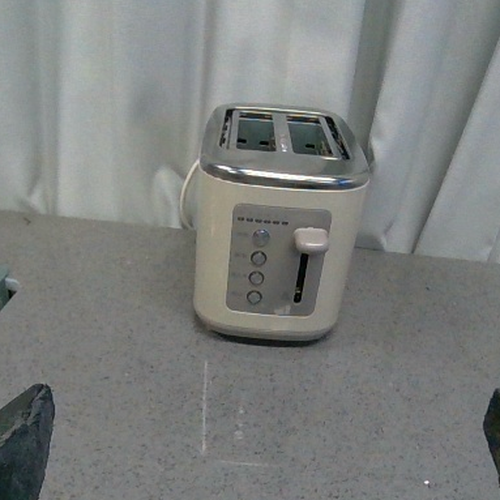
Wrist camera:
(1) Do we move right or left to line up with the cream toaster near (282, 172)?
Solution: Right
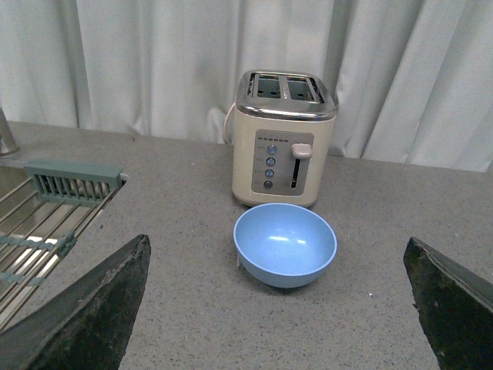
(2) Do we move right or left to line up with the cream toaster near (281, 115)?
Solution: Right
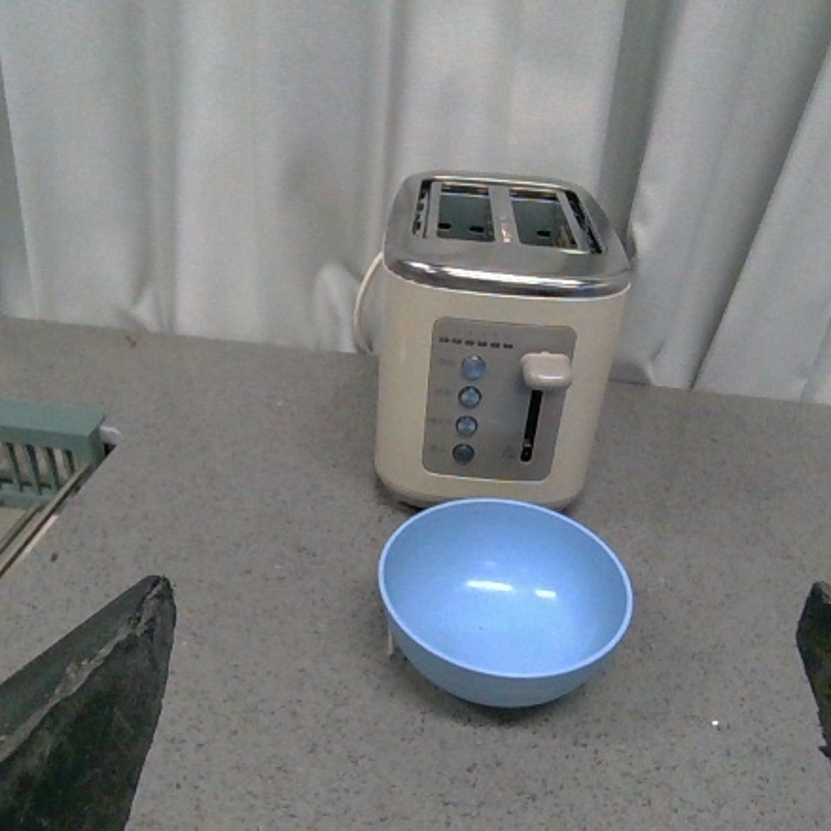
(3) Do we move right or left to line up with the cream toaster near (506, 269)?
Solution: Right
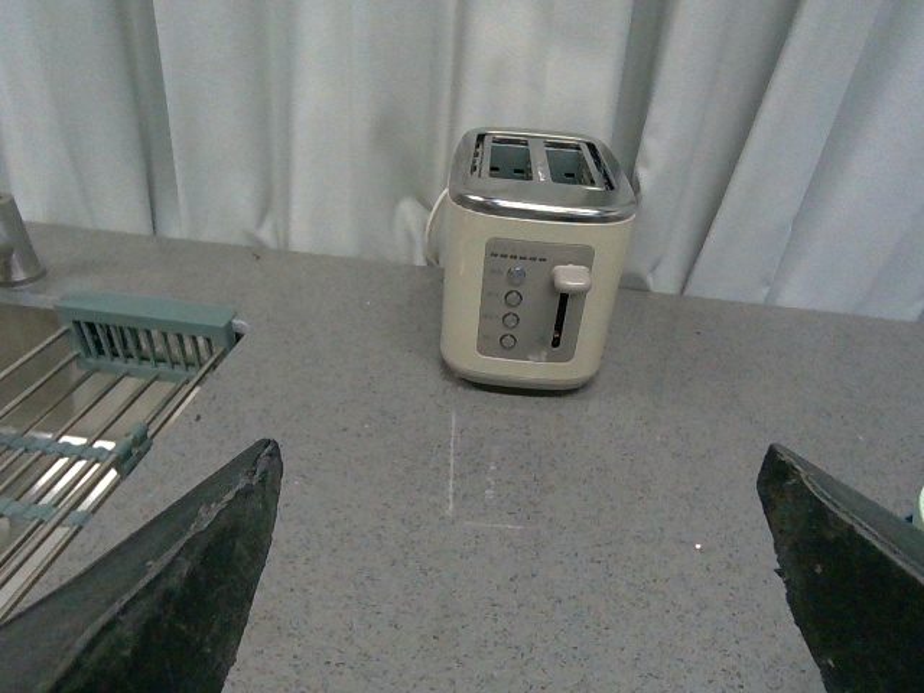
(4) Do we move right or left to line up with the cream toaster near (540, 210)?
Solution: Right
